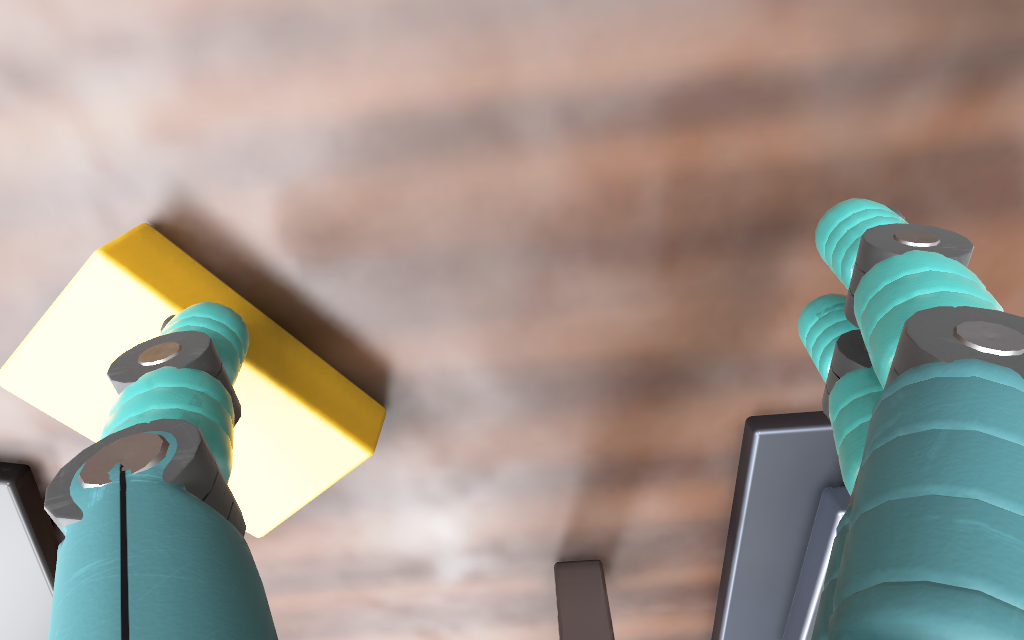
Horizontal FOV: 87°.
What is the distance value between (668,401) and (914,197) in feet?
0.295

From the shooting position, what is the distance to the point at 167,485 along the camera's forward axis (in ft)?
0.241

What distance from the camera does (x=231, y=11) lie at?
0.125m

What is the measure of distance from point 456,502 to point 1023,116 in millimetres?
205

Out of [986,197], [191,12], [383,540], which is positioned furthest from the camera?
[383,540]

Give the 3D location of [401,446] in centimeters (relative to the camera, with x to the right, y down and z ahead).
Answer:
(-3.9, 4.5, 19.2)

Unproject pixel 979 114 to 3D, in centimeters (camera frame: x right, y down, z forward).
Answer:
(11.8, -5.2, 13.7)

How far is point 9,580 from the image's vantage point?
21.4cm

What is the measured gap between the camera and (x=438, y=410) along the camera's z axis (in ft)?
0.605

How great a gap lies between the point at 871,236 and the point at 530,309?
0.296 ft

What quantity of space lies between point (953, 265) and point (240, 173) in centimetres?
15.6

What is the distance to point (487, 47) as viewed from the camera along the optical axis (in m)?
0.129

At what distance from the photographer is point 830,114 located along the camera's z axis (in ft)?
0.448

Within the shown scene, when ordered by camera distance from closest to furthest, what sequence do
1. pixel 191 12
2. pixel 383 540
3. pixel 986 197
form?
pixel 191 12, pixel 986 197, pixel 383 540

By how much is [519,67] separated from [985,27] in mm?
109

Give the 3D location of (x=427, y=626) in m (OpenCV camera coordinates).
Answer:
(-0.039, 0.140, 0.247)

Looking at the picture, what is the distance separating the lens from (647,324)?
0.549ft

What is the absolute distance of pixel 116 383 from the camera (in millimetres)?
100

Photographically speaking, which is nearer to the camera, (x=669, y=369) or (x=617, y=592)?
(x=669, y=369)

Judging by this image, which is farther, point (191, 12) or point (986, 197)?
point (986, 197)

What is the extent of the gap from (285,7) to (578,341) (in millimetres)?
116

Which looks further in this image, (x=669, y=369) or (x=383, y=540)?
(x=383, y=540)

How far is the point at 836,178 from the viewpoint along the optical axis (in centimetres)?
14.5
